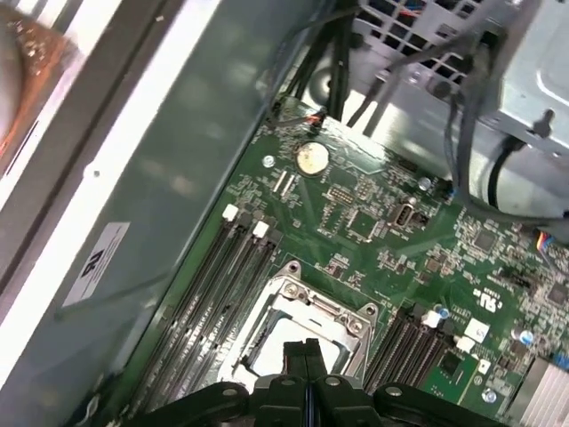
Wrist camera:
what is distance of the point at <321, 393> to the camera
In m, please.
approx. 0.104 m
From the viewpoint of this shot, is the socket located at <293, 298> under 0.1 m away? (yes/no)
no
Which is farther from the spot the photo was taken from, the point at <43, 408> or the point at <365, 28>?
the point at <365, 28>
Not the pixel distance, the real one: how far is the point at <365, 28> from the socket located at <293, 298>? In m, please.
approx. 0.180 m
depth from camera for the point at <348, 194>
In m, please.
approx. 0.225 m
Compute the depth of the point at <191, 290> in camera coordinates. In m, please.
approx. 0.220 m
